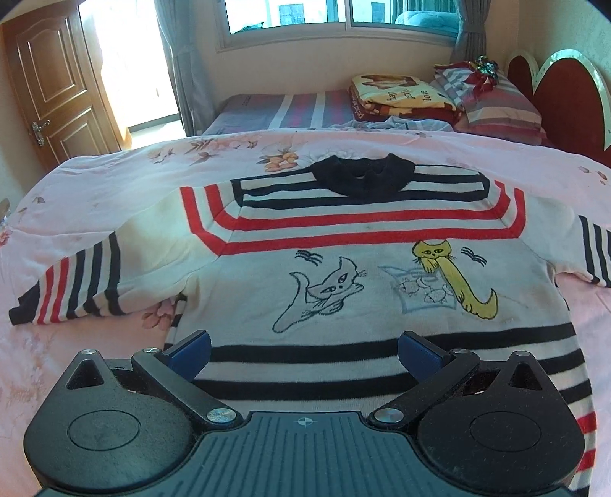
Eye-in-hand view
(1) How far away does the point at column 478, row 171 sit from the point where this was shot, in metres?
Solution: 0.406 m
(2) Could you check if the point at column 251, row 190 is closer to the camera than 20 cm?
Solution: no
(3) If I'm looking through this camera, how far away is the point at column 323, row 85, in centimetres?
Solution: 160.6 cm
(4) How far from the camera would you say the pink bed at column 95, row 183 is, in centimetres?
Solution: 50.6 cm
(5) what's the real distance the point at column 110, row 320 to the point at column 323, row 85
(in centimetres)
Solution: 184.6 cm
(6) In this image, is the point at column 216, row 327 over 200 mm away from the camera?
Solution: yes
